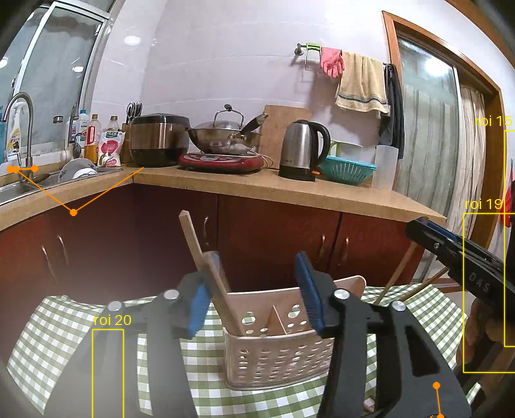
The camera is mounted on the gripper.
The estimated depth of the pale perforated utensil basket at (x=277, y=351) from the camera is 151 mm.
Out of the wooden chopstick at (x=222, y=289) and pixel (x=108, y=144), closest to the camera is the wooden chopstick at (x=222, y=289).
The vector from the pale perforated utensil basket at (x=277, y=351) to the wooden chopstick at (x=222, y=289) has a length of 100 mm.
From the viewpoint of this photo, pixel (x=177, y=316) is 69 mm away.
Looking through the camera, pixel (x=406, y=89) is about 984 mm away.
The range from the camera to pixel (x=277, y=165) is 1006 mm.
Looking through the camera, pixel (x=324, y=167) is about 818 mm away.
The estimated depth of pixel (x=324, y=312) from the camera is 71 mm.
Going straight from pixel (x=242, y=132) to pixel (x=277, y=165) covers 396 mm.
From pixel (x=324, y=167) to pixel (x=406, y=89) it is 1113 mm.
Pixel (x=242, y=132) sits 643 mm from the camera.
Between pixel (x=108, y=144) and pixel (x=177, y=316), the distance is 1012 mm.
